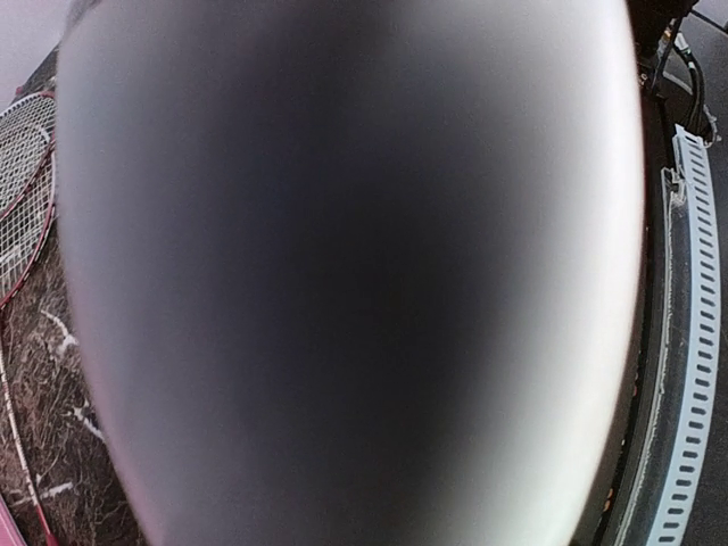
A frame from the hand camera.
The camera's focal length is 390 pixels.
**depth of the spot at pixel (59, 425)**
22.5 cm

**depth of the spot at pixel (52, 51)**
38.7 cm

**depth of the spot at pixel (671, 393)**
20.6 cm

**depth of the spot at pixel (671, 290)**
22.9 cm

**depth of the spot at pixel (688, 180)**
25.8 cm

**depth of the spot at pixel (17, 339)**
24.8 cm

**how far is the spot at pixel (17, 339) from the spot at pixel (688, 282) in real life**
55.9 cm

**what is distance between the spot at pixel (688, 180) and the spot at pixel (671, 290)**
12.0 cm

